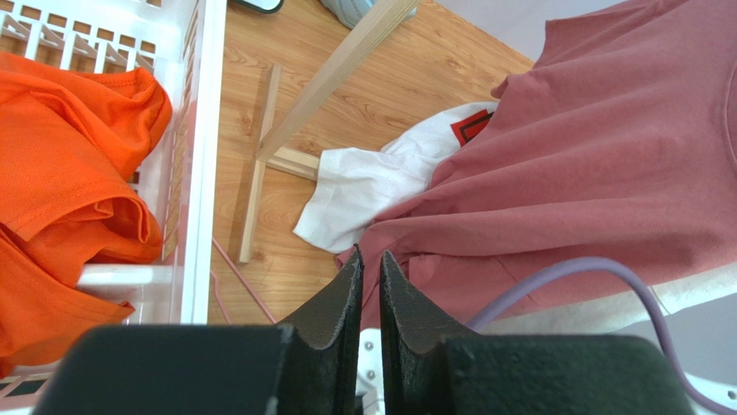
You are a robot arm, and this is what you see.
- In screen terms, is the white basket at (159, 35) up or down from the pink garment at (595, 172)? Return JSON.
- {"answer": "up"}
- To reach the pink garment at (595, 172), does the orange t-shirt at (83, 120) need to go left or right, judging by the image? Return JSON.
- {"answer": "right"}
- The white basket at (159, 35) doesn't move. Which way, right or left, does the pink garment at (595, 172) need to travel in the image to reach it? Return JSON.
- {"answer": "left"}
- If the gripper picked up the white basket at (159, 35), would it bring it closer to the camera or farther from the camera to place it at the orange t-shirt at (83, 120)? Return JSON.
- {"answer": "closer"}
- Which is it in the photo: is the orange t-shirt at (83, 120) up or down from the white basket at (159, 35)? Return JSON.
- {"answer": "down"}
